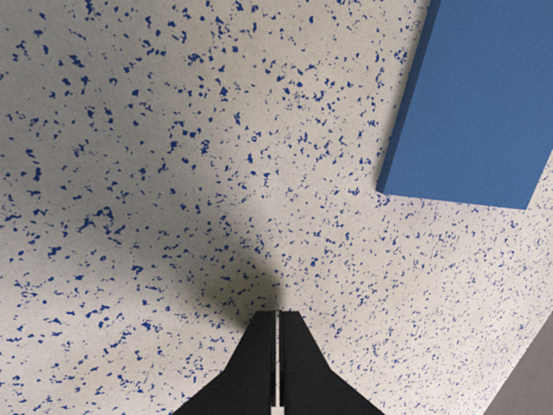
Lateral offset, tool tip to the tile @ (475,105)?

right 6.6 cm

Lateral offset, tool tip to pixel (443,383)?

right 8.9 cm

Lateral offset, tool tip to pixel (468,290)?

right 8.9 cm

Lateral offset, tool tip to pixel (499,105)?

right 7.7 cm

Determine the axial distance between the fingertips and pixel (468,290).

4.1 cm

